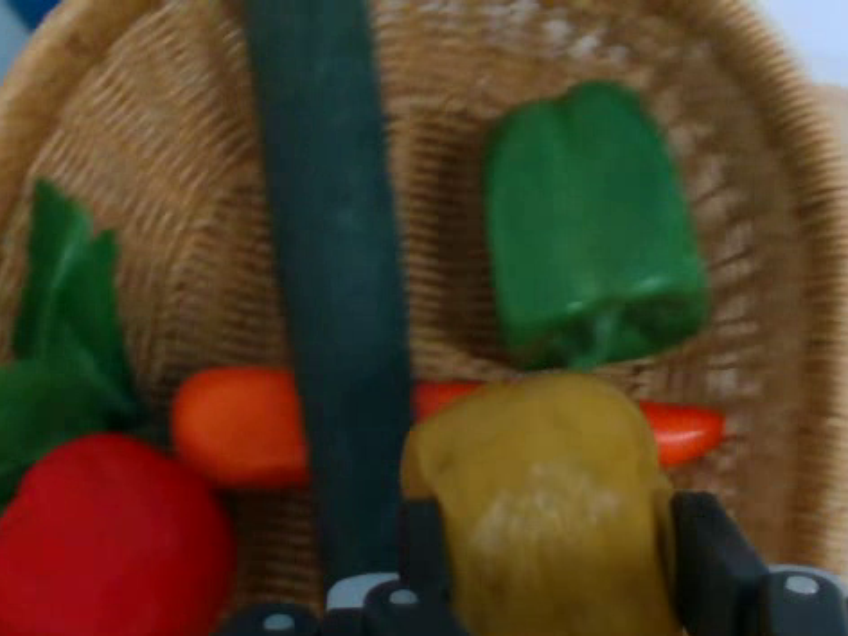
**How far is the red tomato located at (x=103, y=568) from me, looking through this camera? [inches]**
Roughly 12.1 in.

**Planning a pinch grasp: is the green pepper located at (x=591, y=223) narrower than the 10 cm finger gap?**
Yes.

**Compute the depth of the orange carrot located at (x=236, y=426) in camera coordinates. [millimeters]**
Roughly 339 mm.

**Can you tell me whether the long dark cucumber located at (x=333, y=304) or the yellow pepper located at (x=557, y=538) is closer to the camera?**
The yellow pepper.

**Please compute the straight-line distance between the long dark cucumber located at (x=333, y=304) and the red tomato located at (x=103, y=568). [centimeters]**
Roughly 9.8 cm.

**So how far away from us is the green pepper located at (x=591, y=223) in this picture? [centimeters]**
Roughly 31.2 cm.

